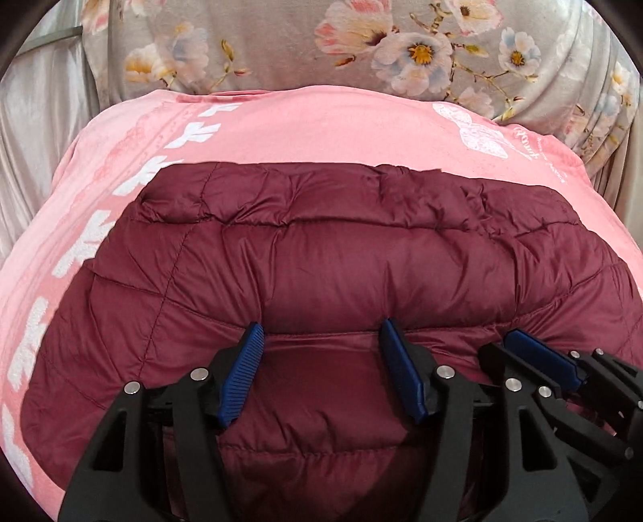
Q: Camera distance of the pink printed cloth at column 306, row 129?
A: 37.5 centimetres.
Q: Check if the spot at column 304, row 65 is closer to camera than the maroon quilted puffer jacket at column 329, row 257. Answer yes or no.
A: No.
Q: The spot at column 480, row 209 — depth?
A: 16.1 centimetres.
